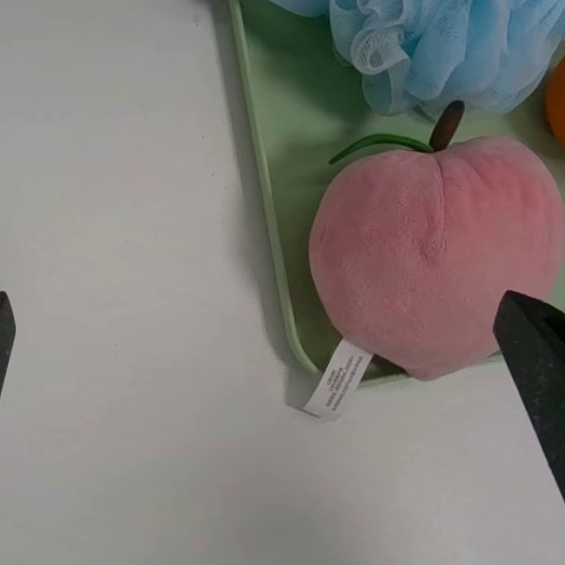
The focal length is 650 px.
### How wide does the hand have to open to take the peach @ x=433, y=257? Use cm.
11.1cm.

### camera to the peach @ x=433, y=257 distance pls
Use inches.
10.4in.

